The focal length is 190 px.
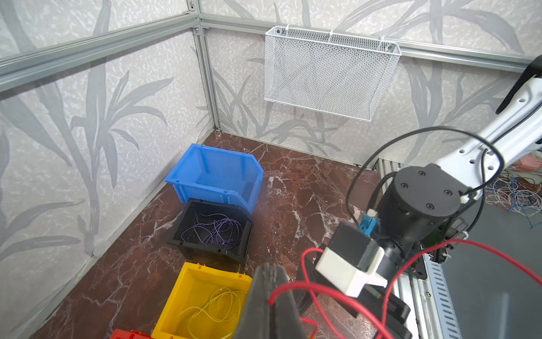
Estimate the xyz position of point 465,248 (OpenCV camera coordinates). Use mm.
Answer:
(550, 210, 531)

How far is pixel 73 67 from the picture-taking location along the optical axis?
0.382m

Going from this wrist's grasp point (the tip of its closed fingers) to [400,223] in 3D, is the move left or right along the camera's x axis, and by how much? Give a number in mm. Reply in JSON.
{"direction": "right", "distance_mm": 137}

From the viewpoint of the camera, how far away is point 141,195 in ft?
1.994

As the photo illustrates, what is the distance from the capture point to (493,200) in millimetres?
636

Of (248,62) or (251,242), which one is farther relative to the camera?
(248,62)

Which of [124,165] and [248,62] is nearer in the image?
[124,165]

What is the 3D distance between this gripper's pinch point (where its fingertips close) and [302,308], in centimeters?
18.9

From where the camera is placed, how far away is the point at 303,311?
0.798 ft

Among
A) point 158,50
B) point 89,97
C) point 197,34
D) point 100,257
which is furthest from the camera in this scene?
point 197,34

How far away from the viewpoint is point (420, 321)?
0.416 meters

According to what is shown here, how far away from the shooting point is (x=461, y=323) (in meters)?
0.415

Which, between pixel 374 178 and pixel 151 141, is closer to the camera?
pixel 151 141

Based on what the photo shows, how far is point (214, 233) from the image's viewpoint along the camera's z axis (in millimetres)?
527

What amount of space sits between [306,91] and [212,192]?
44.1 centimetres

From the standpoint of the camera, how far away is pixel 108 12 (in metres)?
0.414

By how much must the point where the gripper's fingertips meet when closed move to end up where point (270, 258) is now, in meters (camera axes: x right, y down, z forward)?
(0.000, 0.169, 0.400)

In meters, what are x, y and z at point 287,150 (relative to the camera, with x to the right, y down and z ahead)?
(0.073, -0.070, 0.786)

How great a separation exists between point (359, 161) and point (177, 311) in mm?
769

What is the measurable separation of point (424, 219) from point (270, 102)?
67.7 centimetres

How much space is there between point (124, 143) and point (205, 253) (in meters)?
0.358

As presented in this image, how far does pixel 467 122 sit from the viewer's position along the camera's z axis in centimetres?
59.6

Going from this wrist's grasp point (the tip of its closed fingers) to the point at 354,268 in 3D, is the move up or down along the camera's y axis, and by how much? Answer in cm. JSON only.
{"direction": "down", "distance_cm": 2.1}

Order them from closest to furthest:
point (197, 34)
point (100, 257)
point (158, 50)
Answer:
point (100, 257) → point (158, 50) → point (197, 34)

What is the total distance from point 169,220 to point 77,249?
0.670 feet

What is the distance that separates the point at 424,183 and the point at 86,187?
65.1cm

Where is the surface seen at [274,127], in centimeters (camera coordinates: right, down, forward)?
(2.1, -16.7, 84.0)
